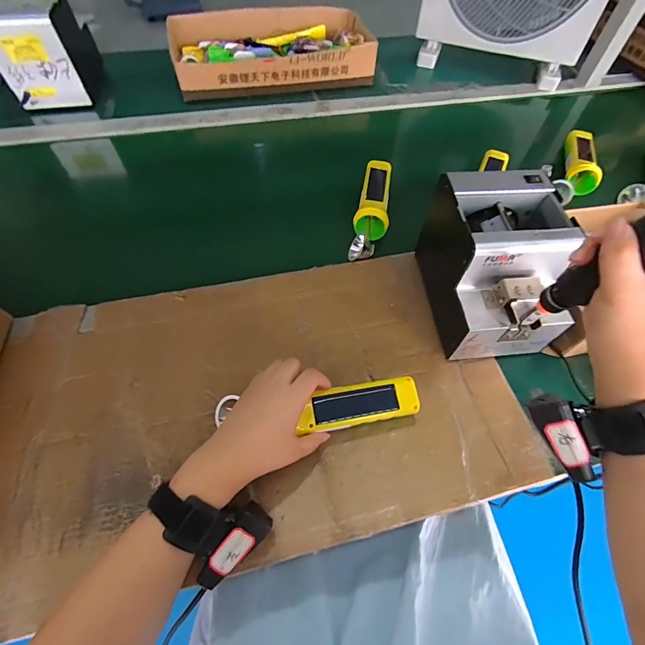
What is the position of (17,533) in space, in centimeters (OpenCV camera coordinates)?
(-28.7, 20.0, 34.8)

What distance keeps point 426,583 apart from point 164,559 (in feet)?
0.98

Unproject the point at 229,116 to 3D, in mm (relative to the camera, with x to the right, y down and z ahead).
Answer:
(-179, -400, 705)

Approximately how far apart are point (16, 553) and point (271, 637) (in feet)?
0.86

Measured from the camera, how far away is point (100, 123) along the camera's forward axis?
730mm

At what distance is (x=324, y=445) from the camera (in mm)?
392

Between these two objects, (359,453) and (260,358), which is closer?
(359,453)

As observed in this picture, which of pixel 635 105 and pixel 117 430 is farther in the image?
pixel 635 105

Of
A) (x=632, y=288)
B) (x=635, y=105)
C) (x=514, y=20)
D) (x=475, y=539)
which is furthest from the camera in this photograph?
(x=635, y=105)

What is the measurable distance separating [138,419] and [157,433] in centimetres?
2.7

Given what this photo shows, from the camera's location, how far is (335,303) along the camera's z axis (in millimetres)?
493

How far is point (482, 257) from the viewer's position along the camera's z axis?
36.3cm

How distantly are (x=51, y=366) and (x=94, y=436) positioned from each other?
0.11 m

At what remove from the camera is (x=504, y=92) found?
2.570 ft

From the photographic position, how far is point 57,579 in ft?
1.08

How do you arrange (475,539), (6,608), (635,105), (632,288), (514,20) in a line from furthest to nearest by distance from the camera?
1. (635,105)
2. (514,20)
3. (475,539)
4. (6,608)
5. (632,288)

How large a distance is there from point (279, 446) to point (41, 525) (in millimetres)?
243

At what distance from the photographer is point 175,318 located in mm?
459

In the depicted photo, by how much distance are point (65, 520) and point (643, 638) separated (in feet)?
1.60

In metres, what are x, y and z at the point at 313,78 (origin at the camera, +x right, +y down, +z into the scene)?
(-0.017, -0.515, 0.758)

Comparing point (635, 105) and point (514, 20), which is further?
point (635, 105)

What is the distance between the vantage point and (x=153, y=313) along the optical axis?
0.46 meters

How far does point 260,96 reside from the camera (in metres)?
0.77
